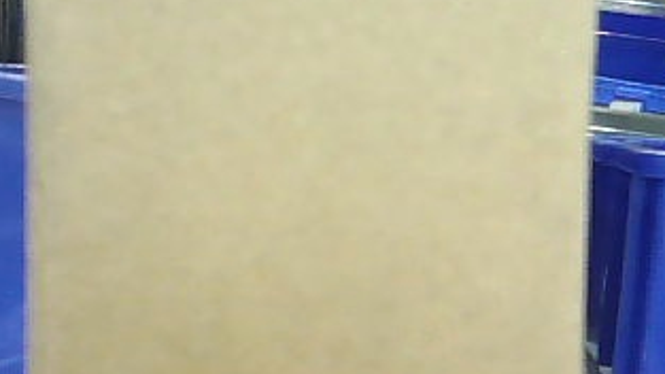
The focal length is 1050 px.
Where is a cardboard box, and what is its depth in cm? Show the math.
Location: (307, 307)
Edge pixels: (30, 325), (583, 325)
Apparent size = 583 - 30 = 553 px
Actual size ≈ 4.5 cm
Distance from the camera = focal length * actual size / apparent size = 1050 * 4.5 / 553 = 8.5 cm
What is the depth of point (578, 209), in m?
0.084
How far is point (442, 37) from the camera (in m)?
0.084
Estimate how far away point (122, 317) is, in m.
0.085
